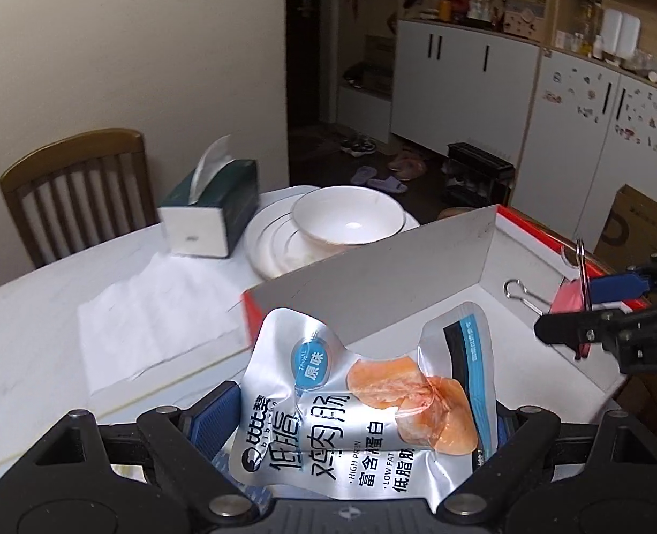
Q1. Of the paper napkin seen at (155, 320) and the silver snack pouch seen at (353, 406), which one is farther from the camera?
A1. The paper napkin

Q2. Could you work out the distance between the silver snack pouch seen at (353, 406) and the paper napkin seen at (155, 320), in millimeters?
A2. 336mm

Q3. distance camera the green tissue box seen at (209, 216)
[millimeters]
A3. 452mm

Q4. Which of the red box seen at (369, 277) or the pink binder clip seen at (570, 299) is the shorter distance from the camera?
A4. The pink binder clip

